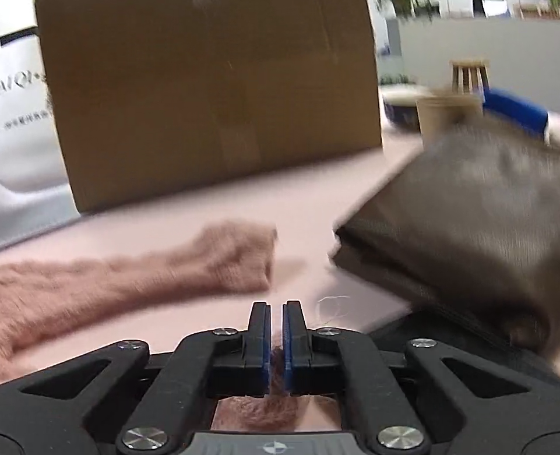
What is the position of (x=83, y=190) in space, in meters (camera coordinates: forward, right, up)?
(0.486, -0.237, 0.043)

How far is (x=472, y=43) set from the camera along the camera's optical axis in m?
3.069

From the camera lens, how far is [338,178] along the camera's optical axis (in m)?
0.522

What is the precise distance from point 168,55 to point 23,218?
0.951 feet

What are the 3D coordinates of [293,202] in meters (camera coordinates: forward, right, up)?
(0.466, 0.015, 0.027)

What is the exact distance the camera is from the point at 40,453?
1.95 inches

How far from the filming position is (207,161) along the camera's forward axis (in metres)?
0.530

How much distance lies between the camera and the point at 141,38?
1.450 feet

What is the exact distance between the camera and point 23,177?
0.617 meters

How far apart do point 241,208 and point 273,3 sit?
0.833ft

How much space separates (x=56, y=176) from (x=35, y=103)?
5.40 inches

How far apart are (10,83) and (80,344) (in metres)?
0.594

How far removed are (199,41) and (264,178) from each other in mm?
187

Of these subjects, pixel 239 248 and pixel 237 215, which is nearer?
pixel 239 248

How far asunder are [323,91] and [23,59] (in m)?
0.537

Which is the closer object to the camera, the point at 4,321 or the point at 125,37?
the point at 4,321

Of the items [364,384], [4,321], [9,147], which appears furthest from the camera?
[9,147]

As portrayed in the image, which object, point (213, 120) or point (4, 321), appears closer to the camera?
point (4, 321)

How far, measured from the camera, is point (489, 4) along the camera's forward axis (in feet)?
11.122

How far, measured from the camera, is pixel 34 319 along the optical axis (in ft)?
0.896

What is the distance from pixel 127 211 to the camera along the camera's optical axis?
495mm

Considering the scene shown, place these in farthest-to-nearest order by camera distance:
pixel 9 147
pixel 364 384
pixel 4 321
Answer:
pixel 9 147 → pixel 4 321 → pixel 364 384

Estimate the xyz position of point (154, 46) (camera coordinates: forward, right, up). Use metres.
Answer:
(0.450, -0.143, 0.205)
